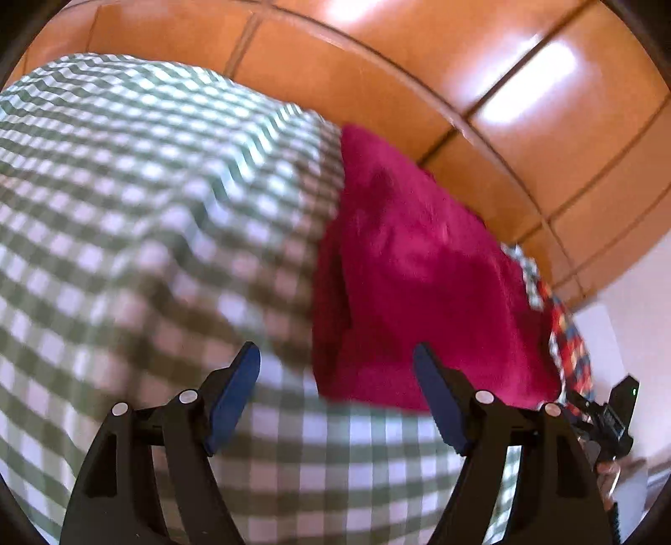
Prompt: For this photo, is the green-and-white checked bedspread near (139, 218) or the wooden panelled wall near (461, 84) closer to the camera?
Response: It looks like the green-and-white checked bedspread is nearer.

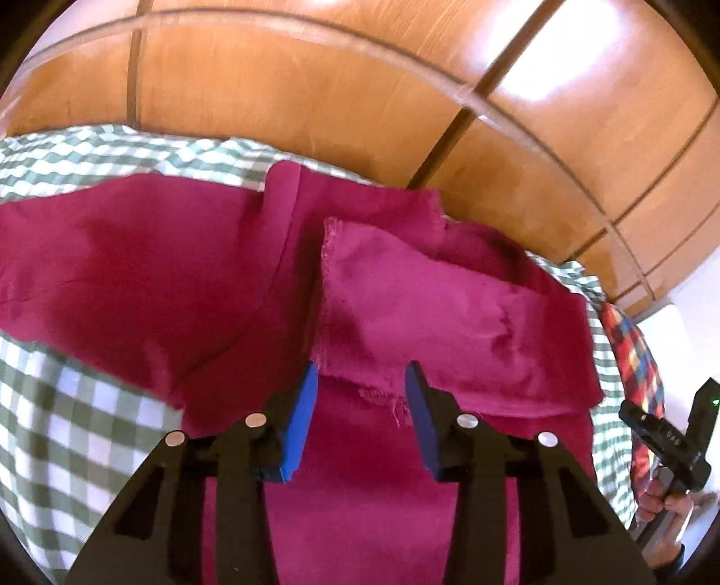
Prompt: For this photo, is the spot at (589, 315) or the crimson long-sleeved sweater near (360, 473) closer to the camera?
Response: It looks like the crimson long-sleeved sweater near (360, 473) is nearer.

